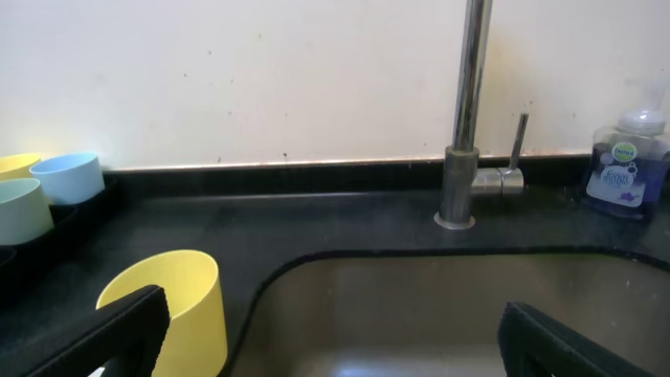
Input: To approach the yellow cup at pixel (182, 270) from the side facing the faucet, do I come in from the left or right, in the camera view?
Output: Right.
Input: If a scanner read the photo column by column starting from the left, which would it reach first: the faucet or the yellow cup?
Output: The yellow cup.
Input: Using screen coordinates where y increases downward, is the dy needed to move a cursor from the faucet to the yellow cup negative or positive?
Output: Positive.
